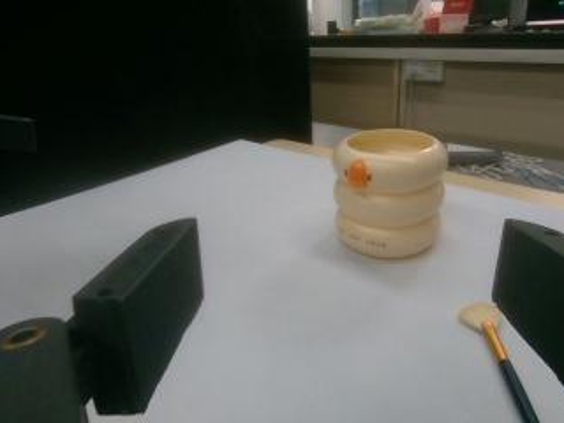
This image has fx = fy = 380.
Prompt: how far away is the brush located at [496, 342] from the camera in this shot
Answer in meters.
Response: The distance from the camera to the brush located at [496, 342] is 0.238 m.

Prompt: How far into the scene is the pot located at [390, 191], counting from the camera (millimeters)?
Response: From where the picture was taken, the pot located at [390, 191] is about 312 mm away.

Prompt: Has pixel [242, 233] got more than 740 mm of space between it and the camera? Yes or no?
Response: No.

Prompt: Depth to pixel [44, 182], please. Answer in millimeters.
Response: Pixel [44, 182] has a depth from the camera of 888 mm.

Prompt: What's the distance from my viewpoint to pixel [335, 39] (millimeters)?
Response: The camera sees pixel [335, 39] at a depth of 1443 mm.

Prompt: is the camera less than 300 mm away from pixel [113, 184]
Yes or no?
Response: No.

